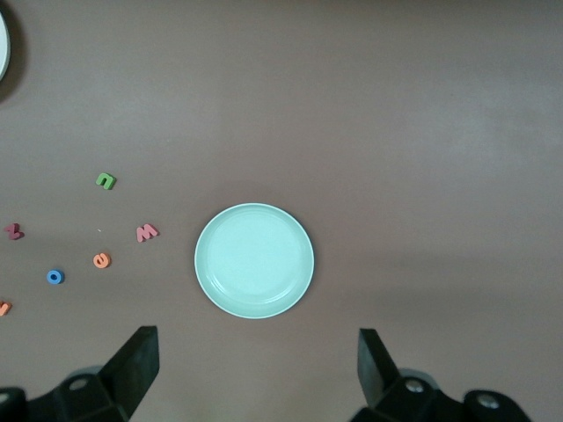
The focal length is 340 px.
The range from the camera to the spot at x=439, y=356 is 60.8 centimeters.
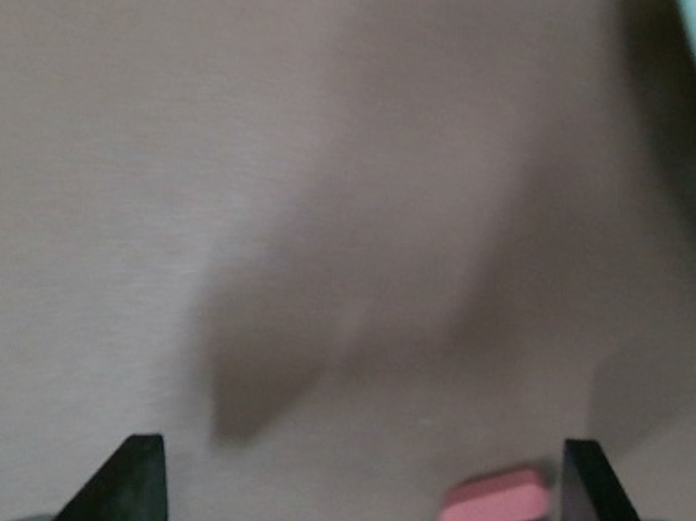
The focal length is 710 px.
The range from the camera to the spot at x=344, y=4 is 15.0 centimeters.
